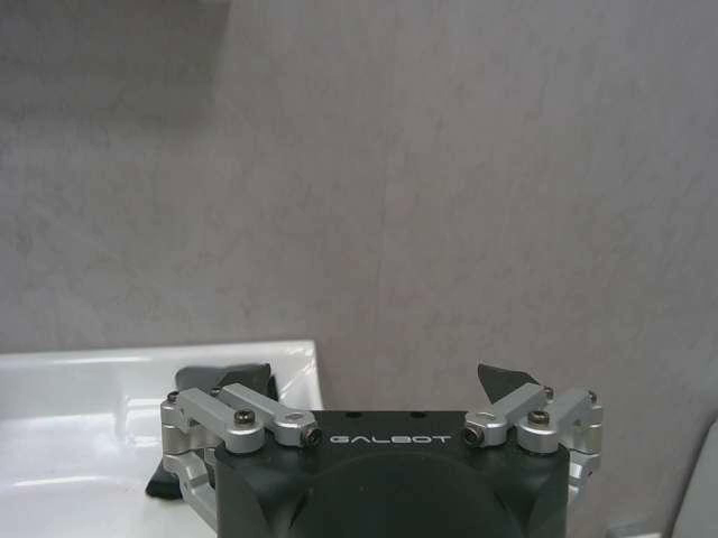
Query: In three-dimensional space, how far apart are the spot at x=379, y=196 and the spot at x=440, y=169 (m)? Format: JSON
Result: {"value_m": 0.080}
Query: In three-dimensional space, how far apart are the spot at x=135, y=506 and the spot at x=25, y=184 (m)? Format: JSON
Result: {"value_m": 0.328}
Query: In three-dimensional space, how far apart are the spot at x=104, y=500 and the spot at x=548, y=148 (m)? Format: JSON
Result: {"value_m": 0.613}
